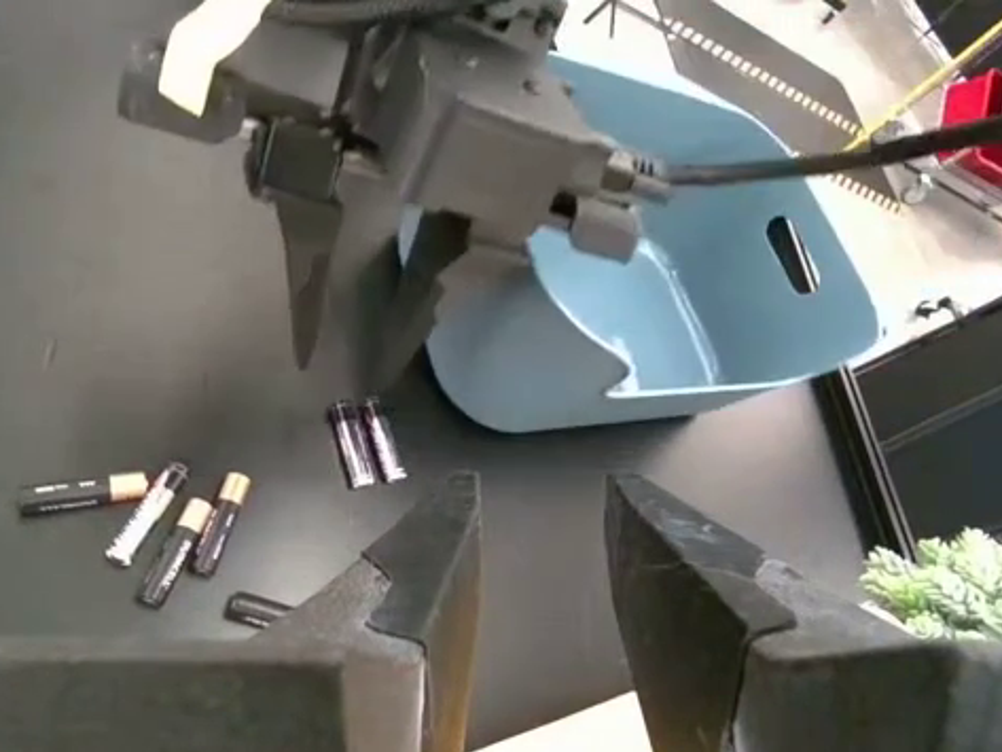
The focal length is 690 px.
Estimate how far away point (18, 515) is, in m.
0.25
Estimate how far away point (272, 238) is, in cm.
36.9
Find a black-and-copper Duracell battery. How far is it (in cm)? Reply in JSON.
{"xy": [85, 494], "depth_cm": 26.0}
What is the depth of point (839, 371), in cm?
58.6
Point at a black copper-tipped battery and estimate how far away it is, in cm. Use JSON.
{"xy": [236, 486], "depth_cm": 28.8}
